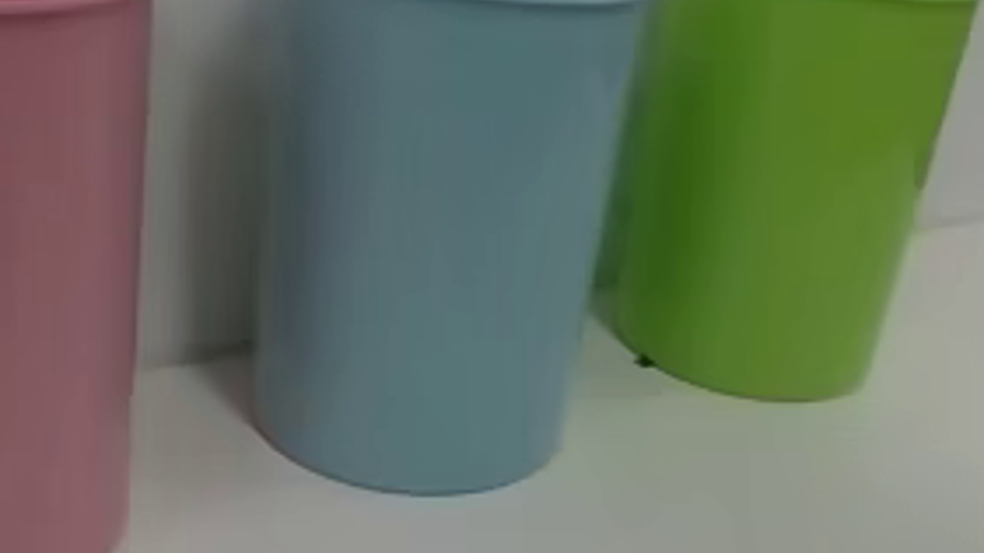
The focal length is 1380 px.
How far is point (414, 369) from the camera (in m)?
0.58
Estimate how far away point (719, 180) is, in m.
0.70
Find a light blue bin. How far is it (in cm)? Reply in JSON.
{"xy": [442, 148], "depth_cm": 53.8}
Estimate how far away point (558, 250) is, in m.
0.58
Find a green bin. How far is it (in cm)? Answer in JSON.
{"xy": [782, 134], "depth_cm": 68.1}
